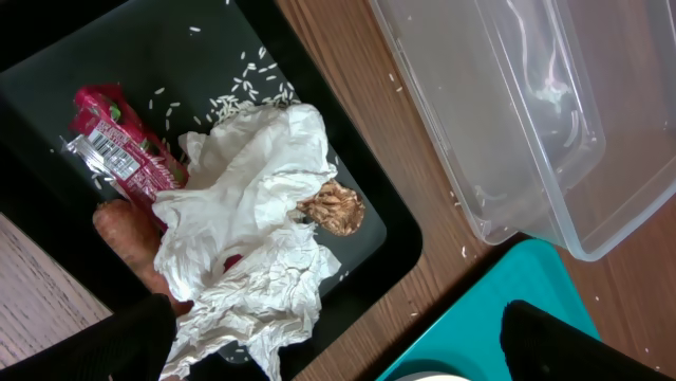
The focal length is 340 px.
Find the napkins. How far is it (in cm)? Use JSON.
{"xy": [254, 221], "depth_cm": 22.5}
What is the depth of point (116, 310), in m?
0.192
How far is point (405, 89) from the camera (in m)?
0.289
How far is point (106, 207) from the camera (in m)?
0.202
